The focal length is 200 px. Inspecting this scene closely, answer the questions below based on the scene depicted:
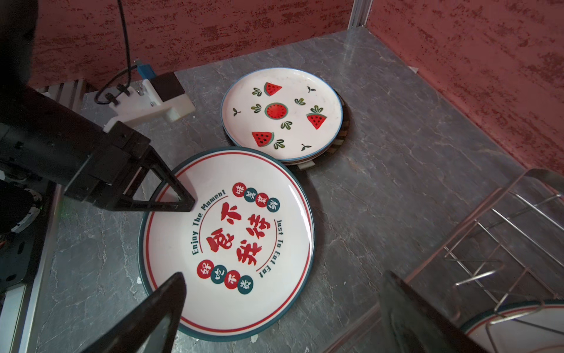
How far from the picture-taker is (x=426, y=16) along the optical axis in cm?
42.1

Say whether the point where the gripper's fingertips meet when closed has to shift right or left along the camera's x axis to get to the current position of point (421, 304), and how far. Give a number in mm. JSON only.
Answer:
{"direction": "right", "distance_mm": 52}

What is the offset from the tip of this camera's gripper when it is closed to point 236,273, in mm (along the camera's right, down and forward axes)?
(-50, 66, 146)

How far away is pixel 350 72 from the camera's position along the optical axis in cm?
45.3

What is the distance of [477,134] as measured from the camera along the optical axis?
0.358 metres

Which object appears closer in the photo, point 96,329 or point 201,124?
point 96,329

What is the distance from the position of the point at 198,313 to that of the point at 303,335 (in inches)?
4.67

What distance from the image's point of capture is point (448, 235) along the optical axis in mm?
271

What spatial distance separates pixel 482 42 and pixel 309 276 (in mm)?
474

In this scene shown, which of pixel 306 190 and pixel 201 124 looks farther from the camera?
pixel 201 124

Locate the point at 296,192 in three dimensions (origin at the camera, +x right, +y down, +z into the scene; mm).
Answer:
(25, 27, 269)

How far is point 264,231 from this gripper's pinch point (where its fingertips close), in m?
0.169

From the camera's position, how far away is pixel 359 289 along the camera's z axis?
9.59 inches

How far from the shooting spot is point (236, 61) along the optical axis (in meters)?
0.482

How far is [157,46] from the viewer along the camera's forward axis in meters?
0.463

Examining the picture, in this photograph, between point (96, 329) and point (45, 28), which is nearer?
point (96, 329)

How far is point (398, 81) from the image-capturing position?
435mm

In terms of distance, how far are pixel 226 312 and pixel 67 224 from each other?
27.2 cm

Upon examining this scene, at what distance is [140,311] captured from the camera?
7.1cm

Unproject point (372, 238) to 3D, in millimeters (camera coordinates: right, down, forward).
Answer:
(130, 87, 273)

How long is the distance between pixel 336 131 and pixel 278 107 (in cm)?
11.4

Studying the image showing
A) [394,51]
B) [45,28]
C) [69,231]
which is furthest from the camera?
[394,51]

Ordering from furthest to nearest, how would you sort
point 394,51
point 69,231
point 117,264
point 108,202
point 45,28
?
point 394,51 → point 45,28 → point 69,231 → point 117,264 → point 108,202

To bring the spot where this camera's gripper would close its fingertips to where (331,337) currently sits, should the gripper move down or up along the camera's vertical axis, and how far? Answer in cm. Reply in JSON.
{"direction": "down", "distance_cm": 12.4}

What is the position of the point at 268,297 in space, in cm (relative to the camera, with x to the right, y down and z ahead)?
(-1.1, 13.6, 22.9)

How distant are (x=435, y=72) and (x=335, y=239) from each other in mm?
430

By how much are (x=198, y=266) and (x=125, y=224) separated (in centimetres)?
14.1
